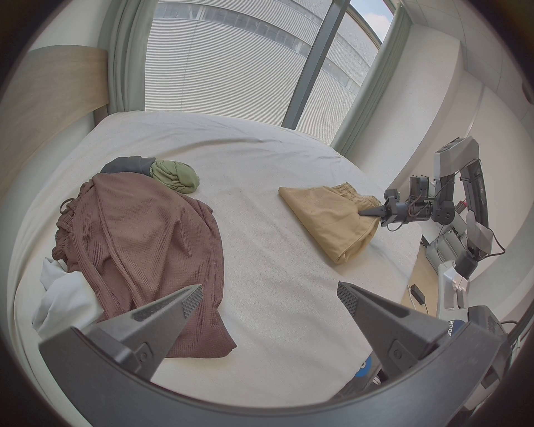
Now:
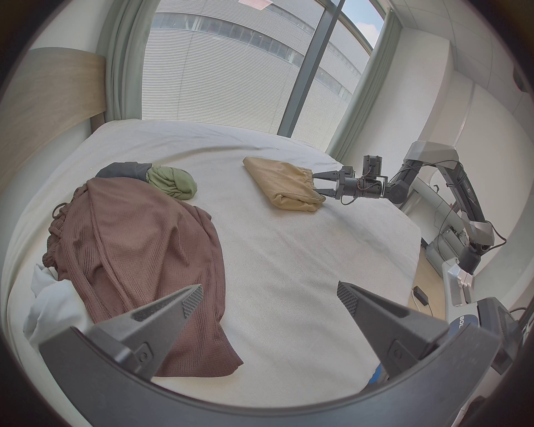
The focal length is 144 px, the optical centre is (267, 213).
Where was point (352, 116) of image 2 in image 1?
[359, 110]
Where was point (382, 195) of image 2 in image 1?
moved
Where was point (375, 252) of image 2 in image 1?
[372, 249]
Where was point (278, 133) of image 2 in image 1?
[282, 125]
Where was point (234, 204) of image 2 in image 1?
[235, 198]
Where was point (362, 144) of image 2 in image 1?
[368, 138]
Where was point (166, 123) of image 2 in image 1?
[169, 114]
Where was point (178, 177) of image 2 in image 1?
[181, 171]
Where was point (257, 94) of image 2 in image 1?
[261, 85]
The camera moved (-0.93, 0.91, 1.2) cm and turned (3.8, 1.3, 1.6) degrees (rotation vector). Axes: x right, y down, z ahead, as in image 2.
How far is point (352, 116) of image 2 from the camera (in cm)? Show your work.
In image 1: (359, 110)
Lens distortion: too large to triangulate
Depth ≈ 144.4 cm
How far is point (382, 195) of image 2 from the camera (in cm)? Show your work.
In image 1: it moved, so can't triangulate
Depth ≈ 36.0 cm
